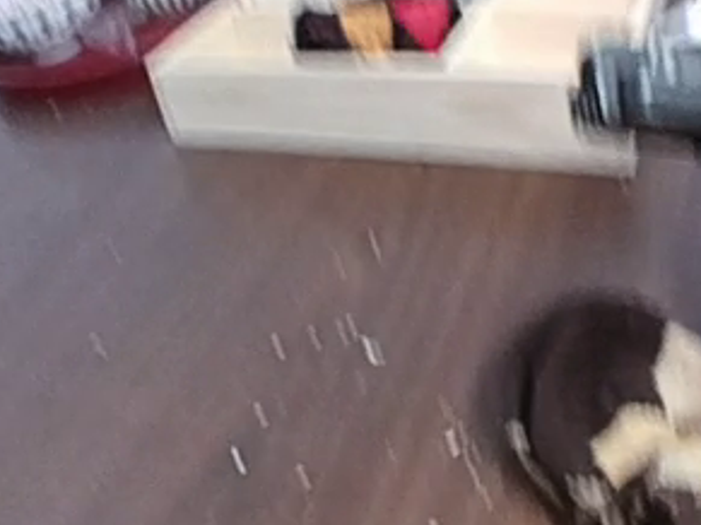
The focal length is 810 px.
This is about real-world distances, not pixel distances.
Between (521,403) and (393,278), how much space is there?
0.304ft

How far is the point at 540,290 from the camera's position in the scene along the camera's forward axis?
317mm

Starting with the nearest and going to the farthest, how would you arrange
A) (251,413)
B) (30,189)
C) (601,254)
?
(251,413) < (601,254) < (30,189)

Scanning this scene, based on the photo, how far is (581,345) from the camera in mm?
264

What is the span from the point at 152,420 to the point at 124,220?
15.2 centimetres

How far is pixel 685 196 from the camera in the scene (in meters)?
0.345

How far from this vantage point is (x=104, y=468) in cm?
28.9

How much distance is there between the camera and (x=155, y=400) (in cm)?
31.1

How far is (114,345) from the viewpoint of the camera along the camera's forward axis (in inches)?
13.48

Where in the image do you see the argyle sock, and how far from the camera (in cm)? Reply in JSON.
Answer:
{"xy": [603, 388], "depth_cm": 25.4}

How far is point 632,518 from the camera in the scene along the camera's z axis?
0.740ft

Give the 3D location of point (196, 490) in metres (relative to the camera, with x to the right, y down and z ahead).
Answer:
(-0.054, 0.079, 0.273)

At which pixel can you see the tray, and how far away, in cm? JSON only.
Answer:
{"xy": [410, 87], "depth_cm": 38.6}

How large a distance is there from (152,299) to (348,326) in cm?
9.8

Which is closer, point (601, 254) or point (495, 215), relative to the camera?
point (601, 254)

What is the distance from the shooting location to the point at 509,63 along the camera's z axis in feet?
1.401

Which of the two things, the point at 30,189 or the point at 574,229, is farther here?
the point at 30,189

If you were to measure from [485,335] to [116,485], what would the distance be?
0.149 metres

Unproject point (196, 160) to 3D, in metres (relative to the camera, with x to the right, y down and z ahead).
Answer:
(-0.088, -0.058, 0.455)
